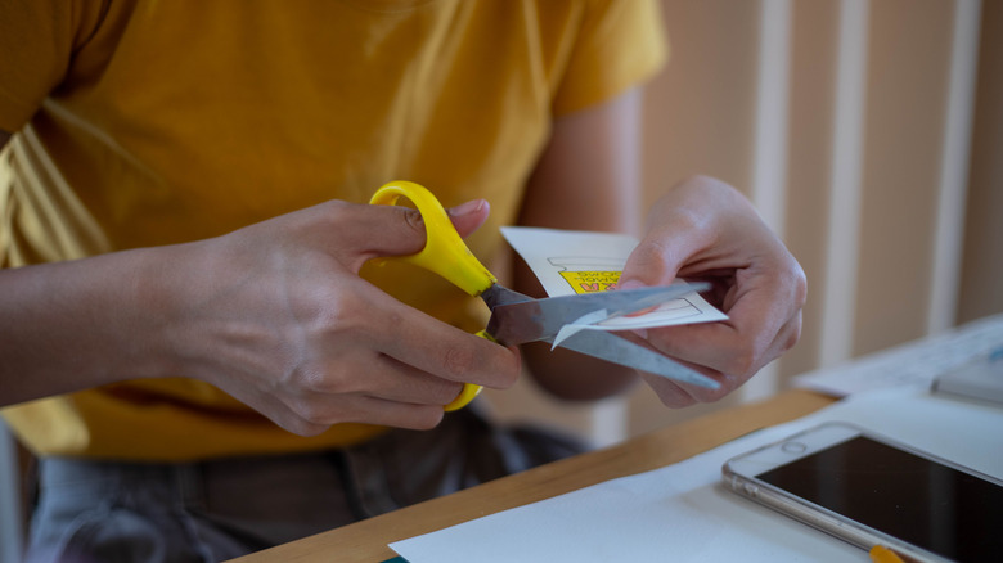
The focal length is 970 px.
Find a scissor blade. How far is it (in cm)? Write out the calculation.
Location: (572, 309)
Edges: (487, 327), (706, 285)
Apparent size = √((706 − 487)² + (327 − 285)²) = 223 px
Real size ≈ 8.8 cm
Depth = focal length × real size ÷ apparent size = 970 × 8.8 ÷ 223 = 38.3 cm
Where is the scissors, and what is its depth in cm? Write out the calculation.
Location: (531, 310)
Edges: (369, 202), (716, 387)
Apparent size = √((716 − 369)² + (387 − 202)²) = 393 px
Real size ≈ 16.3 cm
Depth = focal length × real size ÷ apparent size = 970 × 16.3 ÷ 393 = 40.2 cm
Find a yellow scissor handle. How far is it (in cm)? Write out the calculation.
Location: (441, 253)
Edges: (410, 181), (482, 387)
Apparent size = √((482 − 410)² + (387 − 181)²) = 218 px
Real size ≈ 9.5 cm
Depth = focal length × real size ÷ apparent size = 970 × 9.5 ÷ 218 = 42.3 cm
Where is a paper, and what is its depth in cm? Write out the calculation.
Location: (597, 275)
Edges: (502, 229), (723, 319)
Apparent size = √((723 − 502)² + (319 − 229)²) = 239 px
Real size ≈ 10.7 cm
Depth = focal length × real size ÷ apparent size = 970 × 10.7 ÷ 239 = 43.4 cm
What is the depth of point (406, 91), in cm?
55.9
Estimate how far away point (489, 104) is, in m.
0.598
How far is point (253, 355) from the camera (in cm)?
40.7
